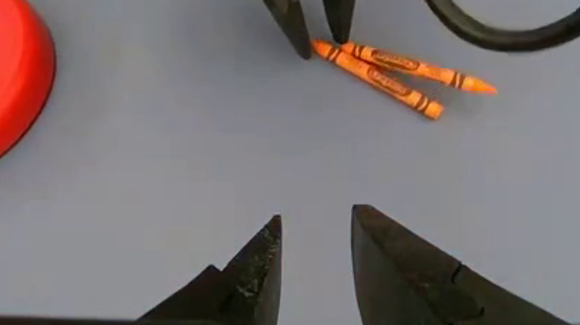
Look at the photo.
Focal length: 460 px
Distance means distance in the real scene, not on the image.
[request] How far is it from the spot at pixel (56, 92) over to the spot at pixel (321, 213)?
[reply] 17.3 cm
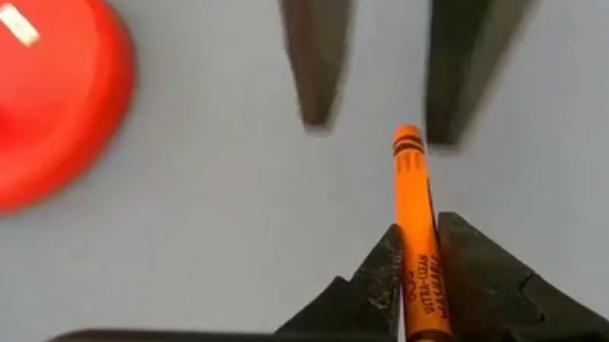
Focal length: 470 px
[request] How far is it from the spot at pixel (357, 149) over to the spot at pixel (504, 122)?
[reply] 8.0 cm
